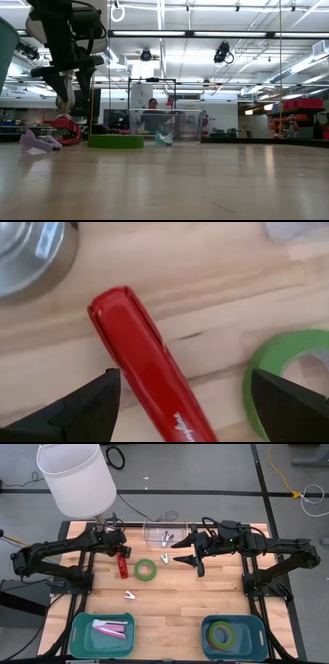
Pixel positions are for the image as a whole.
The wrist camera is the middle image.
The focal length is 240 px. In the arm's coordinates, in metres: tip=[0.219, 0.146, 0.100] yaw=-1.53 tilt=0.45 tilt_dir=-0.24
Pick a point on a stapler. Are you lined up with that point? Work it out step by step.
Stapler: pixel (150, 382)
Spot straight below the gripper: (169, 374)
Offset right in the image: about -0.013 m
Offset up in the image: about -0.005 m
Image right, in the arm's axes = (cos(yaw), sin(yaw)) = (cos(-1.53), sin(-1.53)) = (0.041, -0.999)
Image up, in the arm's axes = (-sin(yaw), cos(yaw)) = (0.999, 0.041)
Move = offset right * image right + offset up * image up = -0.013 * (0.041, -0.999) + (-0.005) * (0.999, 0.041) = (-0.006, 0.013) m
New position = tip + move = (0.219, 0.146) + (-0.006, 0.013) = (0.213, 0.159) m
Distance to move = sqrt((-0.006)^2 + 0.013^2) = 0.014 m
Lined up (within 0.02 m)? 0.014 < 0.02, so yes
